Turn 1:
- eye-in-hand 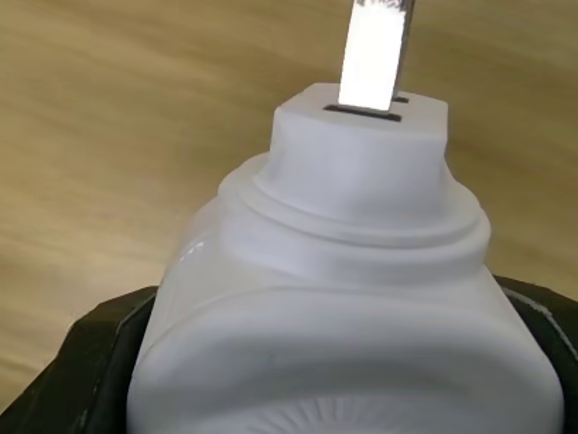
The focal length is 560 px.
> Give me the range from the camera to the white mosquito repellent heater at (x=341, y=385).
Approximately 6.4 centimetres
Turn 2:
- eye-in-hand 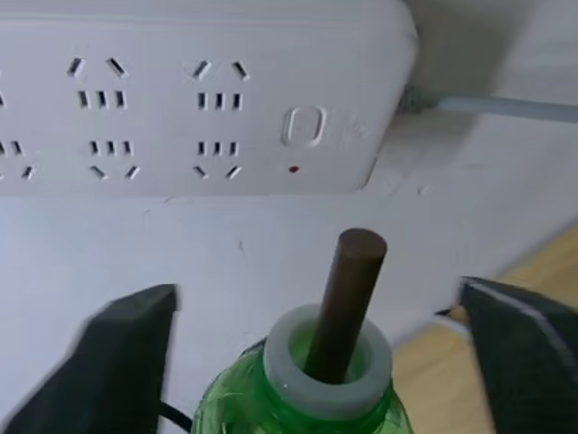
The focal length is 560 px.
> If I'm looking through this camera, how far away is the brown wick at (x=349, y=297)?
Approximately 8.8 centimetres
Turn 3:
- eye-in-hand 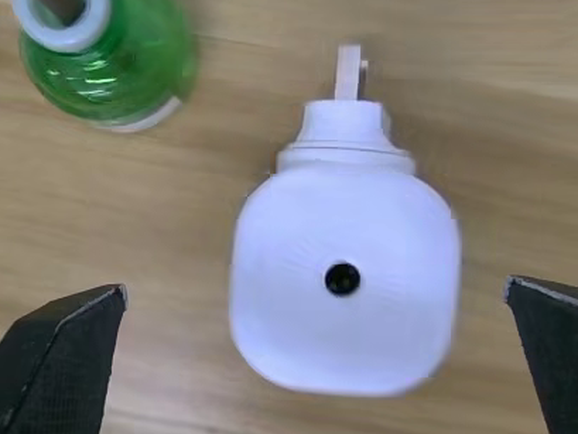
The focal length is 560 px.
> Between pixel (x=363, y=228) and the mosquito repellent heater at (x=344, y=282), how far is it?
Approximately 1.3 centimetres
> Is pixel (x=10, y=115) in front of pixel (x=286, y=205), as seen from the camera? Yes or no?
No
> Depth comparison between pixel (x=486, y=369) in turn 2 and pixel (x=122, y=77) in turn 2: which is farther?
Pixel (x=122, y=77) in turn 2
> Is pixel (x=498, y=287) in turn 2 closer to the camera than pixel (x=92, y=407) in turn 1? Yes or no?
No
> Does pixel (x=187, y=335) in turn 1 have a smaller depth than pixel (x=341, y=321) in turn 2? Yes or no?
Yes
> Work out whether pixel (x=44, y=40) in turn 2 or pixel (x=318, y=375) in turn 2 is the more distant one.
Pixel (x=44, y=40) in turn 2
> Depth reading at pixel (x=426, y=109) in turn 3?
Approximately 17.5 centimetres
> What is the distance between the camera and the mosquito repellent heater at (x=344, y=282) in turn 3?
Approximately 12.2 centimetres
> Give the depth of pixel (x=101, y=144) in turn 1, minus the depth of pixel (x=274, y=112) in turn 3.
-2.7 centimetres
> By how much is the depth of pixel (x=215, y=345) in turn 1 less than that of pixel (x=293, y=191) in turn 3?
6.4 centimetres
